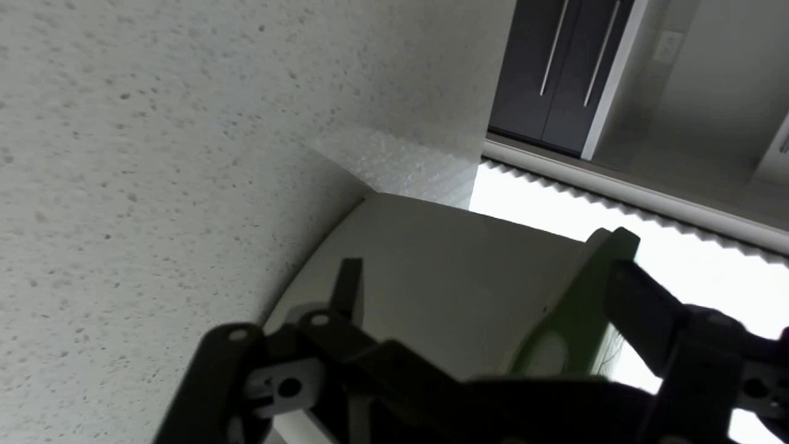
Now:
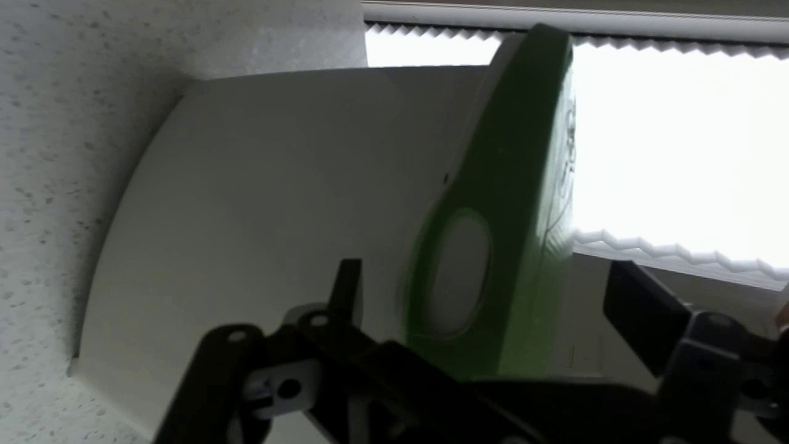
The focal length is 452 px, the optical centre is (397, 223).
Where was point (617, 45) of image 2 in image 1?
[682, 230]
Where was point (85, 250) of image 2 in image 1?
[280, 281]
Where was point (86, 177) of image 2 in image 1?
[301, 236]
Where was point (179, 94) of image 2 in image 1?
[361, 196]
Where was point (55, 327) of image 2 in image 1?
hidden
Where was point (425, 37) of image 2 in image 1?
[507, 175]
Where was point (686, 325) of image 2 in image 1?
on the gripper
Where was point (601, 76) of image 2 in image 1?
[661, 253]
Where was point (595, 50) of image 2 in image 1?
[661, 228]
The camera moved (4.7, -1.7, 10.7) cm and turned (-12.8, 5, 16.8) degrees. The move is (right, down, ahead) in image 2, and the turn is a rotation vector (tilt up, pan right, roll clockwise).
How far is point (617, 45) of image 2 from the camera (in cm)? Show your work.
Match in image 1: (682, 230)
Lens distortion: small
With the camera's turn undone = (682, 230) rotated by (12.8, -5, -16.8) degrees = (616, 54)
Parallax in y = 54 - 45 = 9 px, too small to triangulate
Depth ≈ 126.7 cm
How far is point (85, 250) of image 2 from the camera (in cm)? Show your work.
Match in image 1: (280, 281)
Lens distortion: small
With the camera's turn undone = (280, 281) rotated by (12.8, -5, -16.8) degrees = (246, 219)
Parallax in x = 246 - 85 = 161 px
Pixels from centre = 246 - 397 = -151 px
Depth = (focal length · move right - pixels from centre · move ahead) / parallax = (452 · 4.7 - (-151) · 10.7) / 161 = (2124.4 - (-1615.7)) / 161 = 3740.1 / 161 = 23.2 cm
